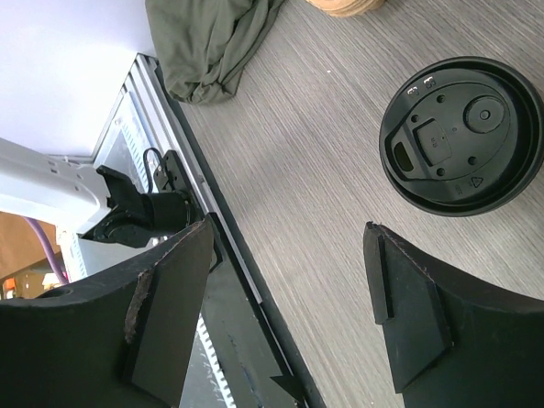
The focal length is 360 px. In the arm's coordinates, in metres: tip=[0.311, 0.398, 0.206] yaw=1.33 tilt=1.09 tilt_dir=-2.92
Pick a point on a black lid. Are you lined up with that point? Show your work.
Black lid: pixel (463, 135)
Spot straight below the gripper: (441, 217)
Gap right in the picture ≈ 0.046 m
Gap up in the picture ≈ 0.047 m
Picture right, in the arm's axes = (cos(yaw), sin(yaw)) = (cos(1.33), sin(1.33)) = (0.238, 0.971)
Picture up, in the arm's axes = (-sin(yaw), cos(yaw)) = (-0.971, 0.238)
Move = gap right × picture right + gap up × picture up = 0.046 × (0.238, 0.971) + 0.047 × (-0.971, 0.238) = (-0.035, 0.056) m
New position = tip + move = (0.311, 0.398) + (-0.035, 0.056) = (0.276, 0.454) m
Length of the move = √((-0.035)² + 0.056²) = 0.066 m
Lined up (within 0.02 m)? 0.066 ≥ 0.02, so no
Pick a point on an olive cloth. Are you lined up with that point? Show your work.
Olive cloth: pixel (213, 16)
Spot straight below the gripper: (441, 217)
Gap right in the picture ≈ -0.273 m
Gap up in the picture ≈ 0.248 m
Picture right, in the arm's axes = (cos(yaw), sin(yaw)) = (cos(1.33), sin(1.33)) = (0.238, 0.971)
Picture up, in the arm's axes = (-sin(yaw), cos(yaw)) = (-0.971, 0.238)
Move = gap right × picture right + gap up × picture up = -0.273 × (0.238, 0.971) + 0.248 × (-0.971, 0.238) = (-0.306, -0.206) m
New position = tip + move = (0.311, 0.398) + (-0.306, -0.206) = (0.005, 0.192) m
Length of the move = √((-0.306)² + (-0.206)²) = 0.369 m
Lined up (within 0.02 m)? 0.369 ≥ 0.02, so no
